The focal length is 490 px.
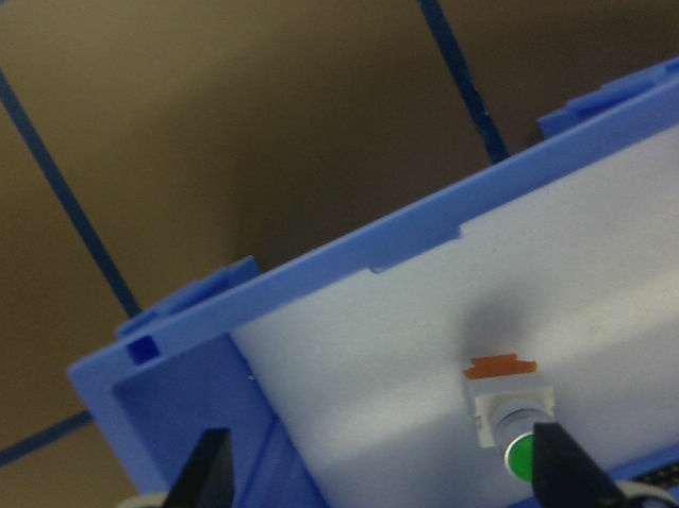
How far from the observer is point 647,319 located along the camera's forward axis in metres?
0.280

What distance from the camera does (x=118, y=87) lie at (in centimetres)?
28.4

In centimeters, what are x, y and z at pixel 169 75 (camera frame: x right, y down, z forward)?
(-9.7, -10.2, 28.1)

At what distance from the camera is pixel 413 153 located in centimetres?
27.8

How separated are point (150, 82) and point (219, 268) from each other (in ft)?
0.374

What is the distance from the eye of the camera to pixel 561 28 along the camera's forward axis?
0.851 feet

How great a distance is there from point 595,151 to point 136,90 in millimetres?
243

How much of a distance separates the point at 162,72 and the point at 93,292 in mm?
140

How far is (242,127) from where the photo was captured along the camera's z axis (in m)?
0.282

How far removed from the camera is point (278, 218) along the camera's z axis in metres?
0.291

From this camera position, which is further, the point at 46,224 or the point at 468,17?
the point at 46,224

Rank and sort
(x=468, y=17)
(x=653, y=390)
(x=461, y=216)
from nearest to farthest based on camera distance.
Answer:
(x=461, y=216)
(x=468, y=17)
(x=653, y=390)

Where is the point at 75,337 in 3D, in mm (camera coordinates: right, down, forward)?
(-168, 53, 313)

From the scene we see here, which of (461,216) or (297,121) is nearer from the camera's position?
(461,216)

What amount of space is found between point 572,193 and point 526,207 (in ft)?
0.083

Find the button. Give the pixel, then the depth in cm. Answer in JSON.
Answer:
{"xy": [512, 411], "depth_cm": 26.5}

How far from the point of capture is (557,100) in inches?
10.48

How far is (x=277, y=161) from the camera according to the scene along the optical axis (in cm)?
28.4
